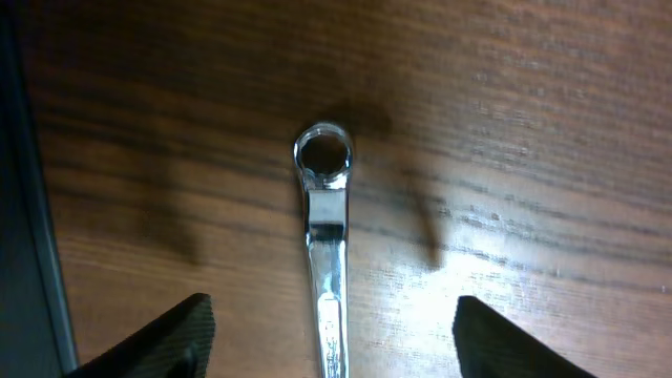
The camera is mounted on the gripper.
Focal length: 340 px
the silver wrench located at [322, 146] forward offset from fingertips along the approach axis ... 1.6 centimetres
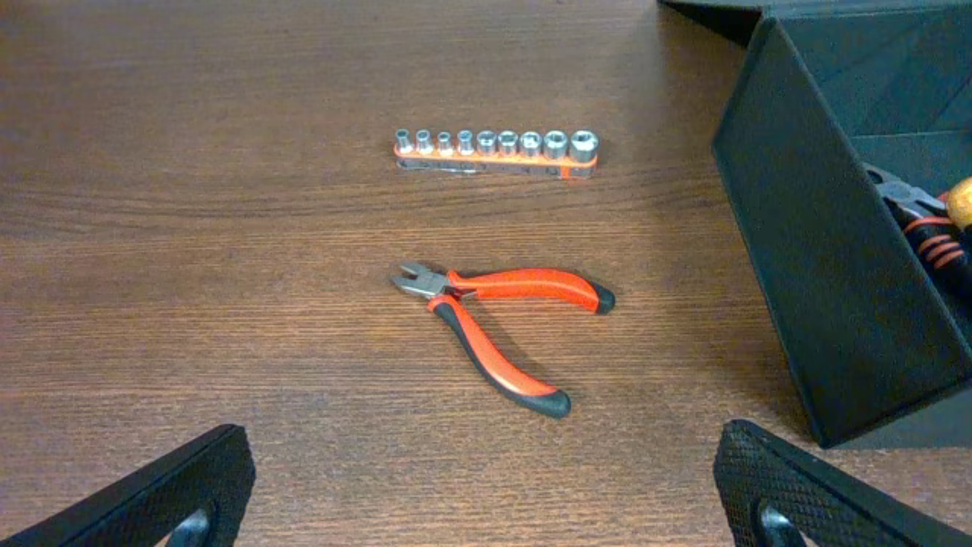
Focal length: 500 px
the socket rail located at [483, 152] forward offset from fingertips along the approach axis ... 22.1 centimetres
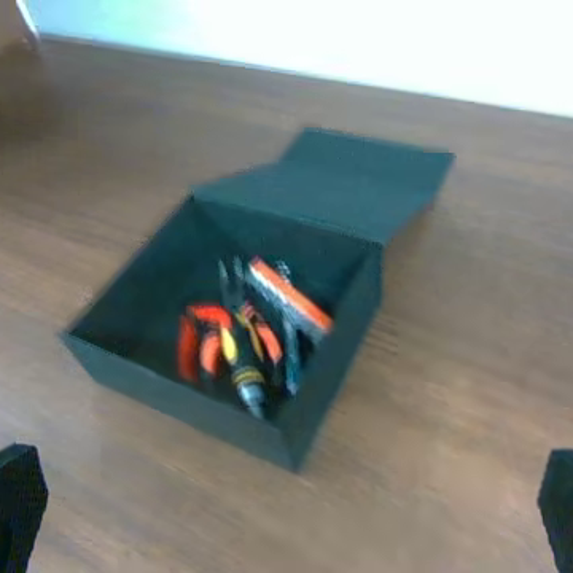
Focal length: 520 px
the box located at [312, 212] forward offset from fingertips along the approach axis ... 37.6 centimetres
